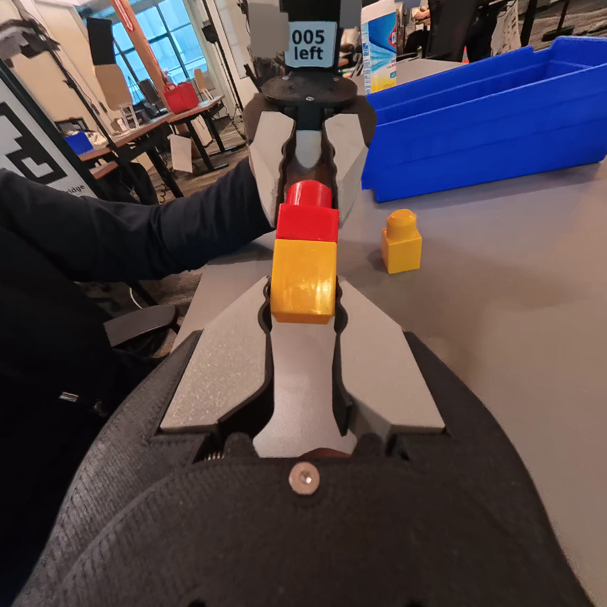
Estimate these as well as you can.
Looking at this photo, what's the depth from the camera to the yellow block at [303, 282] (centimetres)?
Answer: Looks like 12.3 cm.
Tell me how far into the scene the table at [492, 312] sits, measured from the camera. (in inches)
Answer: The camera is 8.2 in from the table at [492, 312].
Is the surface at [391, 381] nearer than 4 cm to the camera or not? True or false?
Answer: False.
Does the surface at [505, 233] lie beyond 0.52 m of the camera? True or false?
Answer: False.
